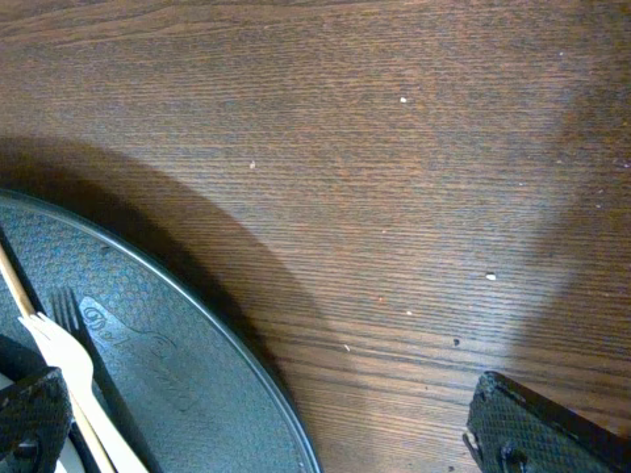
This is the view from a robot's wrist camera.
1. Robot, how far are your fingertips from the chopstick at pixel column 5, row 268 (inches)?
approx 8.4in
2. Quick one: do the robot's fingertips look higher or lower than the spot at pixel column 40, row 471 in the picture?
The robot's fingertips are higher in the picture.
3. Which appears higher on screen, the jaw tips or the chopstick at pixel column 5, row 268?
In the 2D image, the chopstick at pixel column 5, row 268 appears higher than the jaw tips.
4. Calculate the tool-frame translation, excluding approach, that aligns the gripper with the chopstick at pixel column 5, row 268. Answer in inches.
To center the chopstick at pixel column 5, row 268 on the tool axis, the gripper moves 6.0in left and 1.9in down.
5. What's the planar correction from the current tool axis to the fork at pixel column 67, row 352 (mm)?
The alignment correction needed for the fork at pixel column 67, row 352 in gripper coordinates is 121mm left and 97mm down.
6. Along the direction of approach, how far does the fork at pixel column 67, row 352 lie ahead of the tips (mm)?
The fork at pixel column 67, row 352: 128mm.
